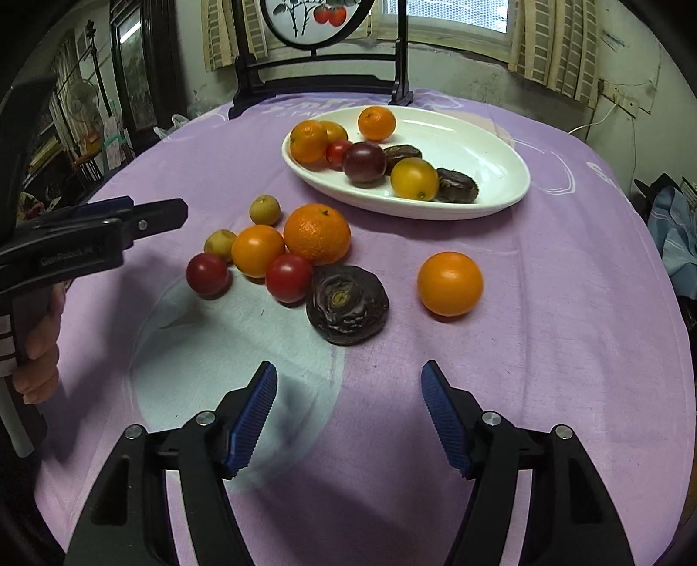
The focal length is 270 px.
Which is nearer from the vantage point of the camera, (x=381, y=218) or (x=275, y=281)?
(x=275, y=281)

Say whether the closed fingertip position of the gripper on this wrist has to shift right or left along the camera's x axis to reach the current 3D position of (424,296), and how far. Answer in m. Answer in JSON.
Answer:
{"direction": "right", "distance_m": 0.041}

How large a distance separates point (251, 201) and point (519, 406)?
0.27 m

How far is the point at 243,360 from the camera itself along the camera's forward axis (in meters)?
0.14

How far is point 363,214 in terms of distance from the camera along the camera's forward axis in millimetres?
213

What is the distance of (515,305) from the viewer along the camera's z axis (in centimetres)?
15.7

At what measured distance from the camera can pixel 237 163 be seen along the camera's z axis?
11.23 inches

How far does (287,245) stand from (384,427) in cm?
12.2

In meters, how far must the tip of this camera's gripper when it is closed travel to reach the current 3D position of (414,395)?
0.04

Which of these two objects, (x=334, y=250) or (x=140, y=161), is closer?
(x=334, y=250)

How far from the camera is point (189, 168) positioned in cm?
29.5

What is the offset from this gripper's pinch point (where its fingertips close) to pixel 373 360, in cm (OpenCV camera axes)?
(1.1, -0.2, 1.4)

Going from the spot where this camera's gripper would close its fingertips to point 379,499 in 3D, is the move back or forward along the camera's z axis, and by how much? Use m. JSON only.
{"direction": "back", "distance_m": 0.030}

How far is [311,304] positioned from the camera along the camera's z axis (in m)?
0.14

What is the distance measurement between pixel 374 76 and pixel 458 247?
409mm

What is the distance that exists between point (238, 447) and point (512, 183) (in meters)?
0.29

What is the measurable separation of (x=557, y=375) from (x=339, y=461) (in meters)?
0.14

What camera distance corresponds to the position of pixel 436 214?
6.83 inches

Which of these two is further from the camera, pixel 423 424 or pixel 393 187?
pixel 393 187

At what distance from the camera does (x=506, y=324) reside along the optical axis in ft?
0.49

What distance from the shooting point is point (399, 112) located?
30.7cm

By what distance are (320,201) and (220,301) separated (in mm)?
121

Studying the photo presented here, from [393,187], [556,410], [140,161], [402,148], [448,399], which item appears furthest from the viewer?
[140,161]

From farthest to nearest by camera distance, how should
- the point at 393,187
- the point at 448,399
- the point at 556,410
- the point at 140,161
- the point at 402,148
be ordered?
the point at 140,161 → the point at 402,148 → the point at 393,187 → the point at 556,410 → the point at 448,399

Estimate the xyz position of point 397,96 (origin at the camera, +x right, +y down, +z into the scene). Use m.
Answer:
(0.078, -0.333, 0.350)

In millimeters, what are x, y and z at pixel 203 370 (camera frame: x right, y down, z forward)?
(-88, 44, 140)

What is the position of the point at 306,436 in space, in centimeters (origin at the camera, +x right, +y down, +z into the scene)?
(-2.2, 7.0, 12.0)
